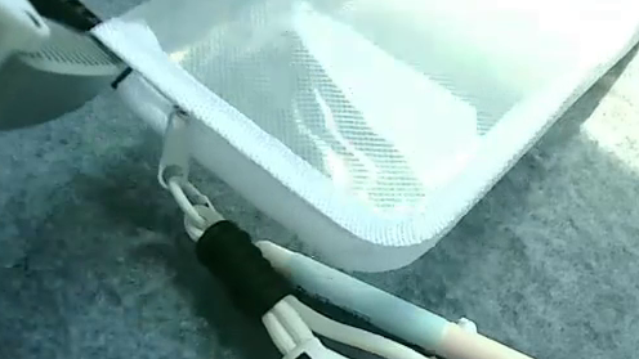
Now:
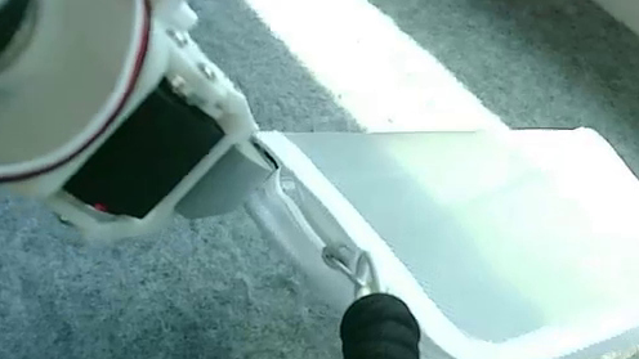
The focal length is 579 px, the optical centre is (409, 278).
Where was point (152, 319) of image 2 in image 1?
[60, 192]
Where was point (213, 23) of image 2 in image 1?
out of view
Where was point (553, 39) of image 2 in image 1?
out of view
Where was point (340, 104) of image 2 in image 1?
out of view
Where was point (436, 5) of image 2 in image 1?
out of view
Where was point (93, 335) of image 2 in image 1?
out of view
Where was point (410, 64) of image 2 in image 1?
out of view
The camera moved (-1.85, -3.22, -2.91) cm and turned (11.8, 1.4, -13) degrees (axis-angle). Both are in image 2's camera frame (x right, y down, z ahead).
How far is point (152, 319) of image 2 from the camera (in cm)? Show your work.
In image 1: (60, 192)
Lens distortion: small
Corrected for the turn = (60, 192) rotated by (-11.8, -1.4, 13) degrees = (64, 233)
Parallax in x = 64 - 152 = -88 px
Pixels from centre = 64 - 409 = -345 px
Depth = (focal length * move right - pixels from centre * move ahead) / parallax = (579 * (-1.85) - (-345) * (-2.91)) / (-88) = (-1071.15 - 1003.95) / (-88) = -2075.1 / (-88) = 23.6 cm
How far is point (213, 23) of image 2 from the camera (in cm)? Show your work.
In image 1: out of view, so can't triangulate
Depth by eye: about 34.3 cm
